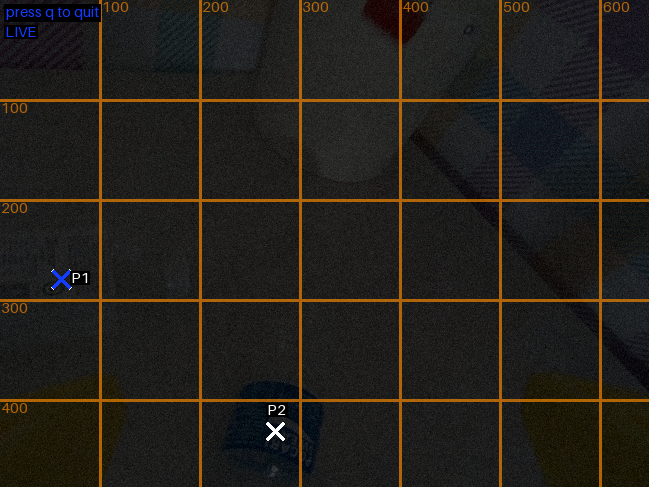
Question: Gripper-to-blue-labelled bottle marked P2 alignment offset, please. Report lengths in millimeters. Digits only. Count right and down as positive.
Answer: -28, 141

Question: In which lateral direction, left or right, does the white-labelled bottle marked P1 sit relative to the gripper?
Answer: left

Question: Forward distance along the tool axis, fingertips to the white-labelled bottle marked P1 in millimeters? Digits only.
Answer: 163

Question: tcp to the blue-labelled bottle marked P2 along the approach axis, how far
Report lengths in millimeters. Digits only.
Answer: 104

